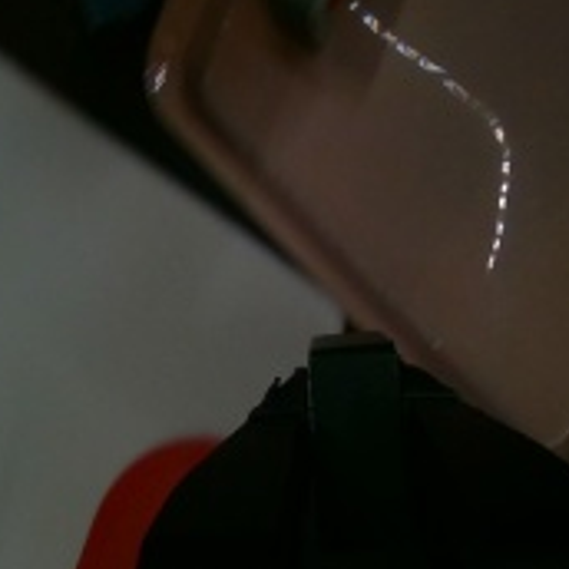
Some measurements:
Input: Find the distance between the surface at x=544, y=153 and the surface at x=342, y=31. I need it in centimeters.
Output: 8.5
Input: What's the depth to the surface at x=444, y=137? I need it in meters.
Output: 0.197
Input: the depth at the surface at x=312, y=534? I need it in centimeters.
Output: 8.6
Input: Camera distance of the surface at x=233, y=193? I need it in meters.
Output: 0.213
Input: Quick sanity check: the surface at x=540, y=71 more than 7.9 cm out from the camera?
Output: yes
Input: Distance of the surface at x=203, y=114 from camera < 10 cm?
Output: no
